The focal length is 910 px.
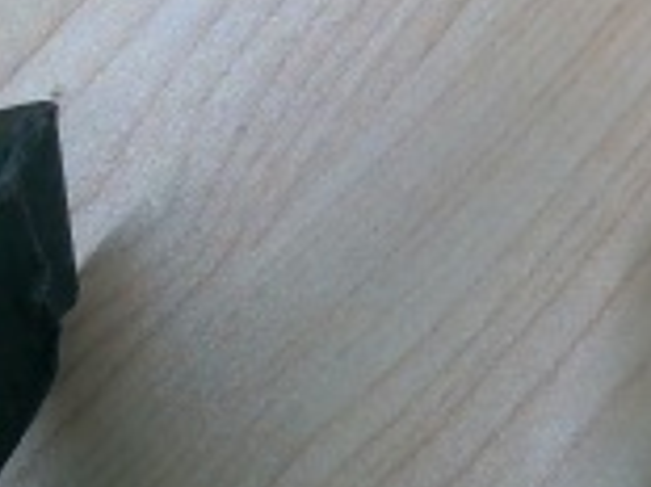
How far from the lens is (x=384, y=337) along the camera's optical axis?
101 mm

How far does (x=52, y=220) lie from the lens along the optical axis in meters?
0.088

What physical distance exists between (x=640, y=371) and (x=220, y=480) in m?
0.046

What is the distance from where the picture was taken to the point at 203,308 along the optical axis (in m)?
0.102

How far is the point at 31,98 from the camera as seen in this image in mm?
113

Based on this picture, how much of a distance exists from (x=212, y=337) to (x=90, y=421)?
1.5cm

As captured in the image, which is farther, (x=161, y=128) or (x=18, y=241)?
(x=161, y=128)

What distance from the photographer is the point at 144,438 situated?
9.7 centimetres

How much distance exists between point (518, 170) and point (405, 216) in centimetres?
1.5

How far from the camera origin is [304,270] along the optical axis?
0.104m

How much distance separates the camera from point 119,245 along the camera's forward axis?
105 millimetres

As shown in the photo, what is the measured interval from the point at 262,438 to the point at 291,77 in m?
0.044

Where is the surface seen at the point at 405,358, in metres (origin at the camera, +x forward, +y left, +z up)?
(0.100, -0.009, -0.012)

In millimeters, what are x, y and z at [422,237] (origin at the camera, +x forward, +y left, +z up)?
(105, -11, 1)

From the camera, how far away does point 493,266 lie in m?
0.103

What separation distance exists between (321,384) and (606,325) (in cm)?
3.2

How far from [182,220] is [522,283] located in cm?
4.0

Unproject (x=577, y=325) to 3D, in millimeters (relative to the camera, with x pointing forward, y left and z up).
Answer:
(101, -28, -9)

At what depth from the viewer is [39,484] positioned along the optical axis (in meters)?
0.096
